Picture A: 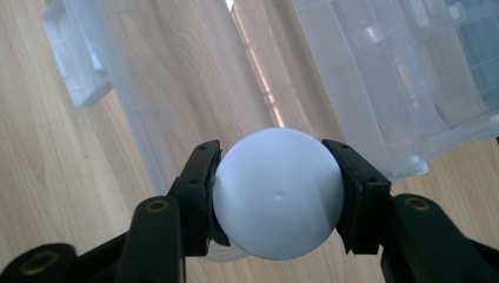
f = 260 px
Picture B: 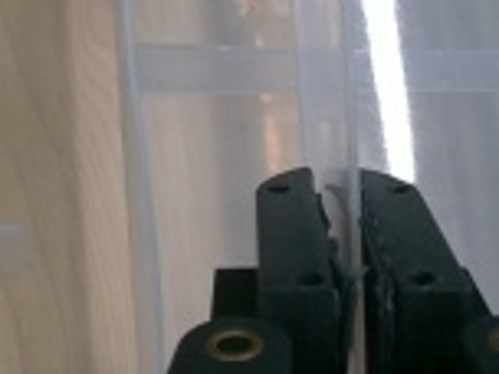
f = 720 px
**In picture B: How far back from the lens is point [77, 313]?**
The camera is 26.6 cm from point [77, 313].

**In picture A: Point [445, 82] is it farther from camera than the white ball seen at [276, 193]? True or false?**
true

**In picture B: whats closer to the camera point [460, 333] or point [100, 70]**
Point [460, 333] is nearer.

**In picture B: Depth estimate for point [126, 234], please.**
Estimated at 27.5 cm.

